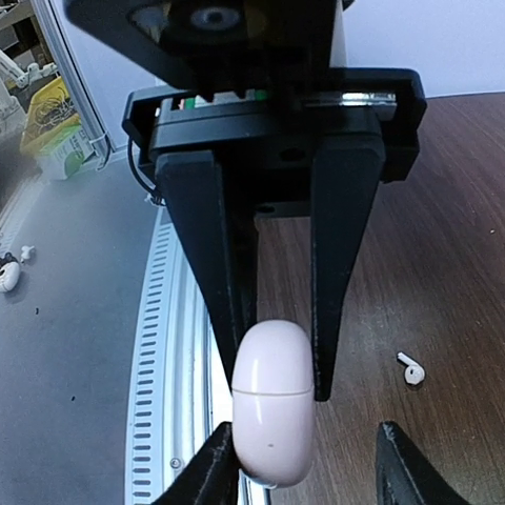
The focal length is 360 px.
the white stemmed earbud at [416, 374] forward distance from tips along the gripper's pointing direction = 15.2 cm.
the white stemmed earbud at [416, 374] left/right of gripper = Right.
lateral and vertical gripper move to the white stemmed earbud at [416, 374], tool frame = 9.3 cm to the right; 12.0 cm down.
